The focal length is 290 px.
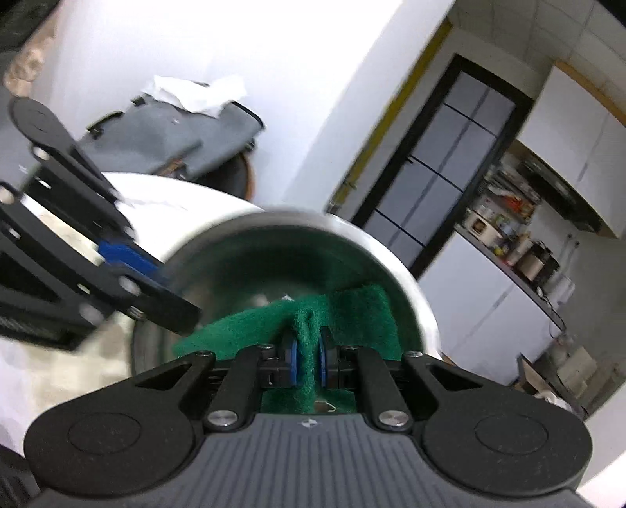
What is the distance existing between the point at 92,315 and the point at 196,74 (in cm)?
87.6

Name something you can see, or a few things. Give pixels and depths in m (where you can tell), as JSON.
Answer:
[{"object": "grey bag", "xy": [176, 133], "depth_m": 0.501}, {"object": "bowl", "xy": [411, 281]}]

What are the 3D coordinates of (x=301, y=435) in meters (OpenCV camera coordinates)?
(-0.002, 0.033, 0.050)

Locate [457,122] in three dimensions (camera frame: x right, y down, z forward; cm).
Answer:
(111.8, -108.4, 179.4)

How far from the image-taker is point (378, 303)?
0.134m

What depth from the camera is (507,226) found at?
156.9cm

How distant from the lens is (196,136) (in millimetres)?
513

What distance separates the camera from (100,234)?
0.380 ft

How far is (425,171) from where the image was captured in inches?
79.17

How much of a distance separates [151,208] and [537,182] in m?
2.089

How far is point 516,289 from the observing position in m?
1.361

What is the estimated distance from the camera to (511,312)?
54.94 inches

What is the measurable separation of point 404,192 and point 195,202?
6.674 ft

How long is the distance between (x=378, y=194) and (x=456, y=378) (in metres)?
2.277

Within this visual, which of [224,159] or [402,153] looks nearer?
[224,159]

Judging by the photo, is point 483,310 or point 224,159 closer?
point 224,159

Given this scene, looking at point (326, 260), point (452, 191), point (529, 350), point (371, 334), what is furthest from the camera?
point (452, 191)

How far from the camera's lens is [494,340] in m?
1.480
